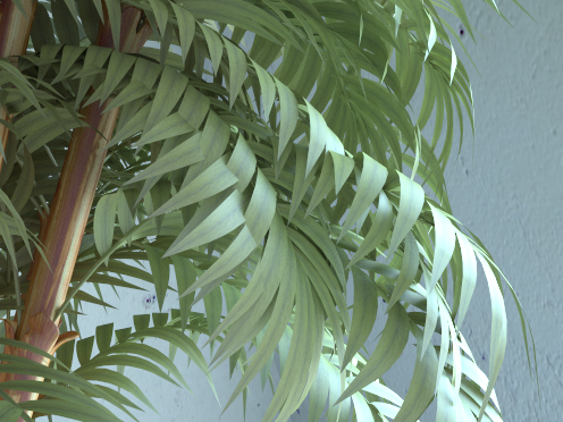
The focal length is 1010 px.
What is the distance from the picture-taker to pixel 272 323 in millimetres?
511

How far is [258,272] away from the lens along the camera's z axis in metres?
0.51

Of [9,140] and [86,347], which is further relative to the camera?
[86,347]

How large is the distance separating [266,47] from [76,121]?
8.2 inches

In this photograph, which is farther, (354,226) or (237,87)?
(354,226)

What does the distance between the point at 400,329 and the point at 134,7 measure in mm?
307

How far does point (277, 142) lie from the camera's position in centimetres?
59

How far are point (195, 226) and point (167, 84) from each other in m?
0.09

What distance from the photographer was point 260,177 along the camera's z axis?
21.4 inches

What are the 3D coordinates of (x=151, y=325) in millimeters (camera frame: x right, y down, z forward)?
(-282, 248, 2173)

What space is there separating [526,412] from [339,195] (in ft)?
4.65

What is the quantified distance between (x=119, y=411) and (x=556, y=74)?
1146 mm

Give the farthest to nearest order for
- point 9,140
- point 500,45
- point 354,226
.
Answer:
point 354,226 > point 500,45 > point 9,140

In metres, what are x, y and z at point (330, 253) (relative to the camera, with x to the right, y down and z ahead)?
(0.03, 0.02, 0.56)

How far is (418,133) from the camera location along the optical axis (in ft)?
2.52

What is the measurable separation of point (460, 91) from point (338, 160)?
0.77 feet

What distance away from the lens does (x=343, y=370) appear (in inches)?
21.5

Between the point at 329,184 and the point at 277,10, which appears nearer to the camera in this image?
the point at 329,184

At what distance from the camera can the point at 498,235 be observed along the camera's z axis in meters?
1.80

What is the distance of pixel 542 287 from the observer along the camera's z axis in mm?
1779

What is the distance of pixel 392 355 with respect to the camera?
0.55 meters

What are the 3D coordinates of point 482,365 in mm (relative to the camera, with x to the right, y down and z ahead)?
(392, 302, 1964)

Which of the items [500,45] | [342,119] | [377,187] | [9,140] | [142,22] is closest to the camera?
[377,187]
